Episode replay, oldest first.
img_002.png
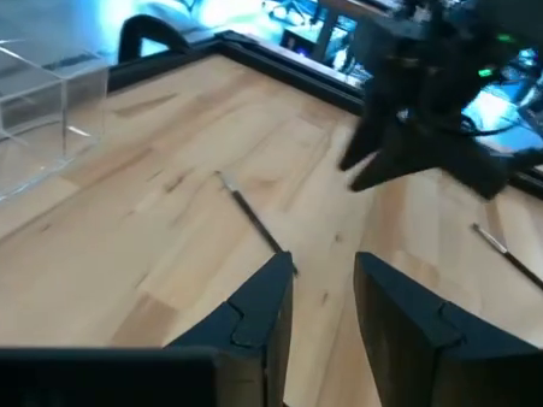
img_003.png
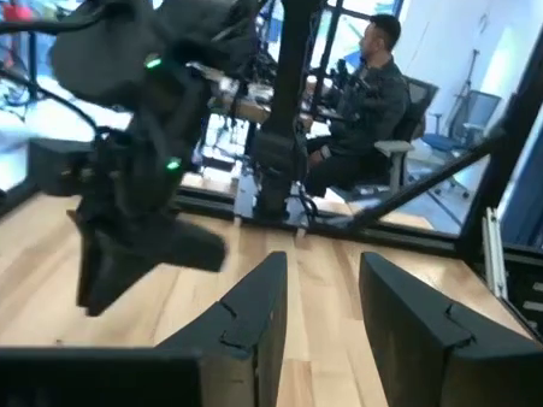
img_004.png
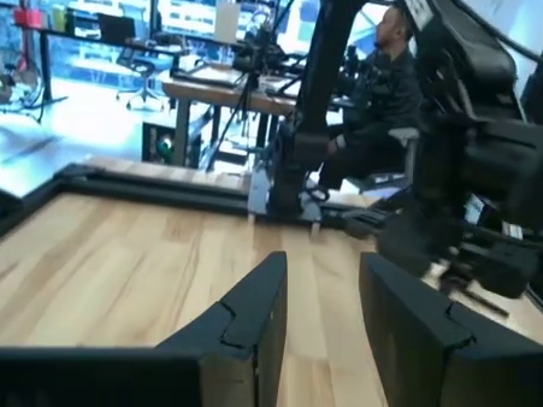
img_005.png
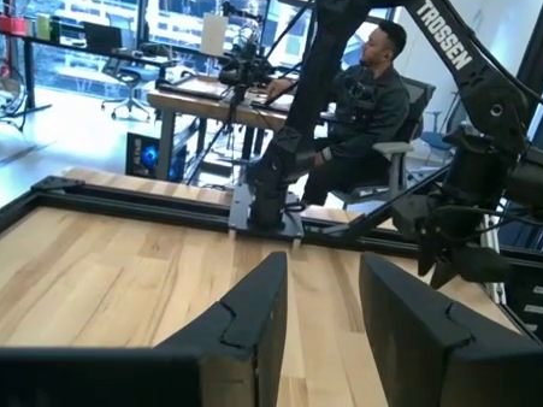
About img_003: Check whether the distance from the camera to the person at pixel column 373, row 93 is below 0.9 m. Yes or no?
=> no
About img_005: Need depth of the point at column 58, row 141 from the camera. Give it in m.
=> Estimated at 3.452 m.
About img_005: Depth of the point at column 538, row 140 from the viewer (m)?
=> 2.564 m or so.
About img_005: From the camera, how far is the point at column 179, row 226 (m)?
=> Maybe 0.649 m.
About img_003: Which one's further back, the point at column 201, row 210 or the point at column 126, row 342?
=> I think the point at column 201, row 210.
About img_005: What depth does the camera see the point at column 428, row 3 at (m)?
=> Maybe 0.445 m.
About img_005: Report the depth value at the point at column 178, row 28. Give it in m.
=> The camera is 3.698 m from the point at column 178, row 28.
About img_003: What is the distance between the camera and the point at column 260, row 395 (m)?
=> The camera is 0.065 m from the point at column 260, row 395.
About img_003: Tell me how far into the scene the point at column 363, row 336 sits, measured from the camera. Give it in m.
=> Roughly 0.444 m.
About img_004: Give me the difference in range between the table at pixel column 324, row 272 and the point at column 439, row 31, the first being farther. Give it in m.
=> Approximately 0.214 m.
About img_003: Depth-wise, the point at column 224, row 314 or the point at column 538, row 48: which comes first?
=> That's the point at column 224, row 314.
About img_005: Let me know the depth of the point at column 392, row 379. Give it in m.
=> I'd estimate 0.081 m.
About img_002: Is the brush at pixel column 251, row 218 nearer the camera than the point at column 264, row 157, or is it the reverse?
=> The brush at pixel column 251, row 218 sits closer.
